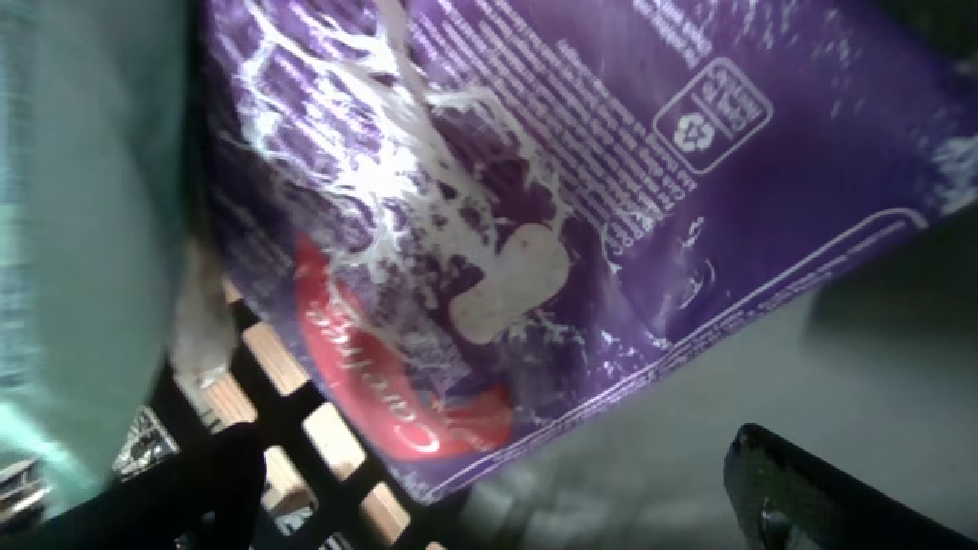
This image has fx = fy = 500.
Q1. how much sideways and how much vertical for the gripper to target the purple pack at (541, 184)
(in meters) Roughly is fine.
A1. 0.01m right and 0.05m up

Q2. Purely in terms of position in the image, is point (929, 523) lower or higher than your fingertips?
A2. lower

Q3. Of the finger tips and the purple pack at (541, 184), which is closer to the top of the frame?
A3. the purple pack at (541, 184)

